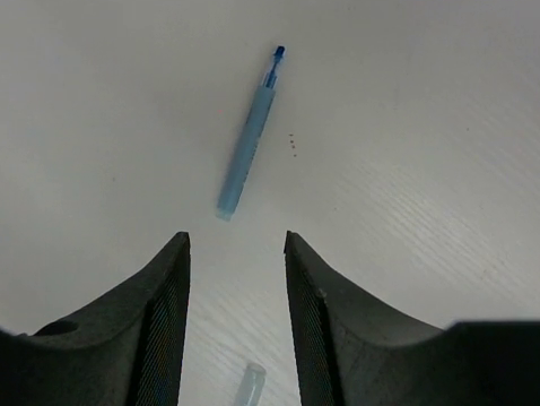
**Question:** If you measured straight from point 12,297 to point 494,283 with a ruler, what would you get, in centimetres?
**Answer:** 29.8 cm

**Question:** If you measured straight from point 119,210 to point 32,166 with a ruler, what would you get, in centimetres?
**Answer:** 6.4 cm

**Question:** If you measured straight from point 313,321 to point 521,137 with a ruler, what would you get, in centimetres?
**Answer:** 22.4 cm

**Question:** What's the distance to point 494,283 from the camera position, in centimetres?
**Answer:** 26.7 cm

